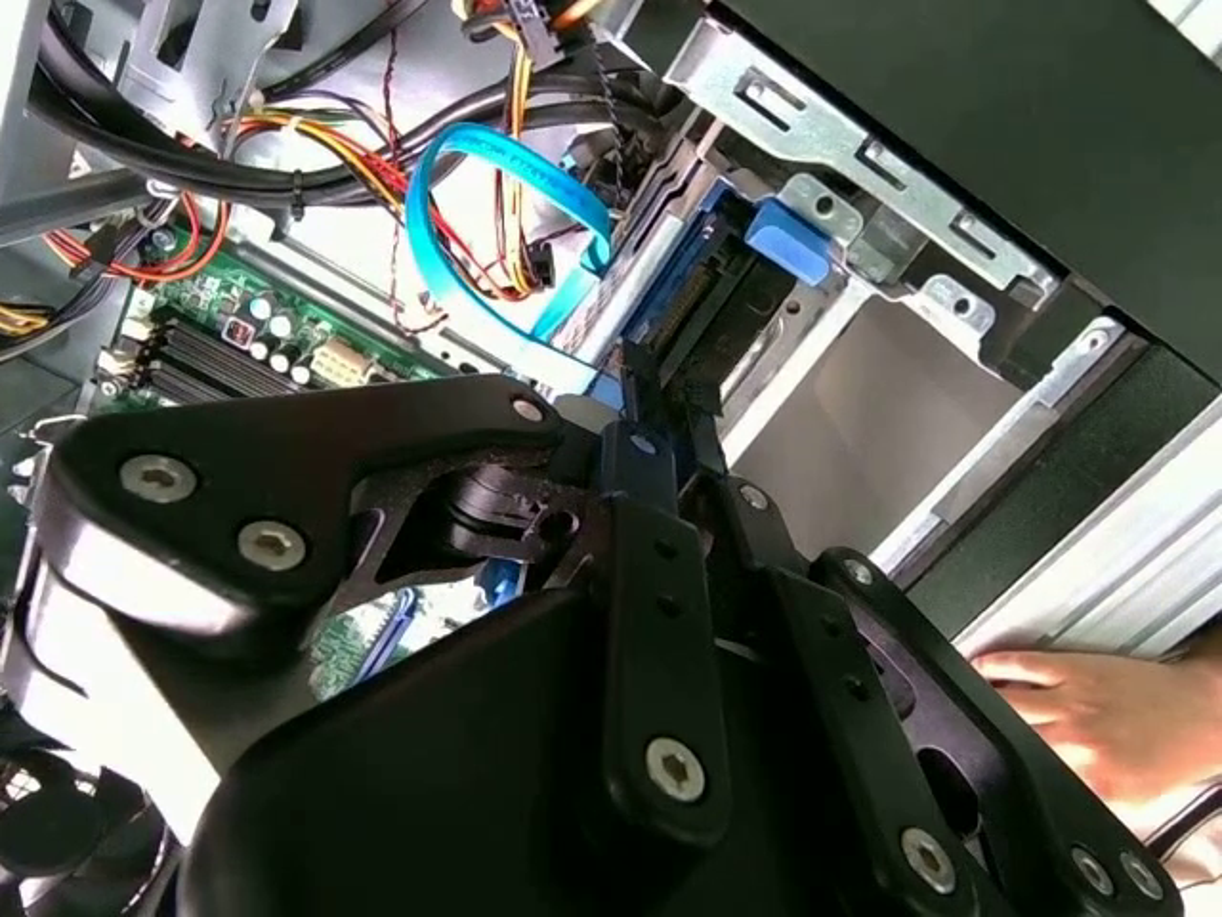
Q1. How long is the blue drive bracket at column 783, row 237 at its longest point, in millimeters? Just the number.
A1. 18

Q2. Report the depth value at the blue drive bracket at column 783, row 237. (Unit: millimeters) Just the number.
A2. 143

